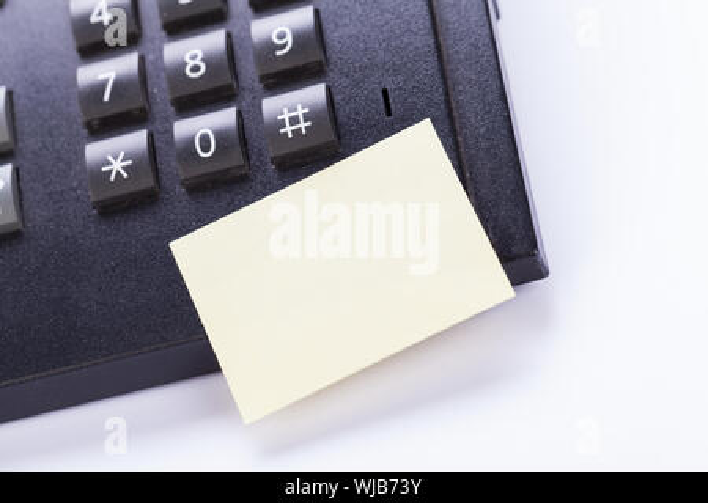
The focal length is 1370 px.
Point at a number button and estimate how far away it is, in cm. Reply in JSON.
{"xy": [301, 126], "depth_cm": 23.7}
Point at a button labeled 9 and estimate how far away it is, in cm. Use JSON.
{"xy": [288, 44], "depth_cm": 24.2}
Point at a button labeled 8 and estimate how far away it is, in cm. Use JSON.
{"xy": [200, 69], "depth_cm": 24.5}
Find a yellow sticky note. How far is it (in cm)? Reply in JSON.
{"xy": [339, 272], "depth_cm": 23.7}
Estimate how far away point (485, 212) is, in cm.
23.3
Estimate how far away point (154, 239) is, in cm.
24.2
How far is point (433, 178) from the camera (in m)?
0.235
